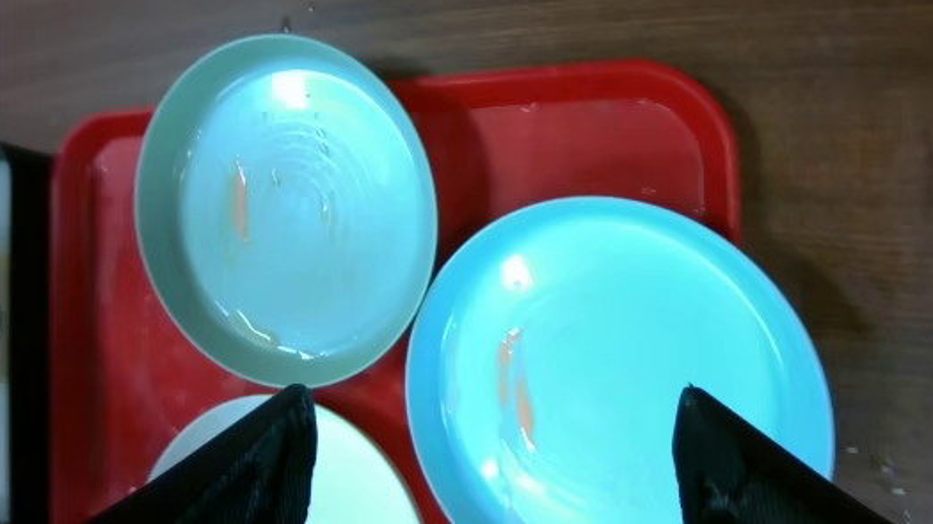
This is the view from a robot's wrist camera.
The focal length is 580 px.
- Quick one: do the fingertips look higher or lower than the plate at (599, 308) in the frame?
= lower
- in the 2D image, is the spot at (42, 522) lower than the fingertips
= yes
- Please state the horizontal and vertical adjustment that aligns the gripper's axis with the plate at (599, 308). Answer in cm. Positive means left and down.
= -5, 9
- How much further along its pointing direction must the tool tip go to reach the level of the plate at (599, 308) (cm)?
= 15
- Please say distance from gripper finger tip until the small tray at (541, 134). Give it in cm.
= 21
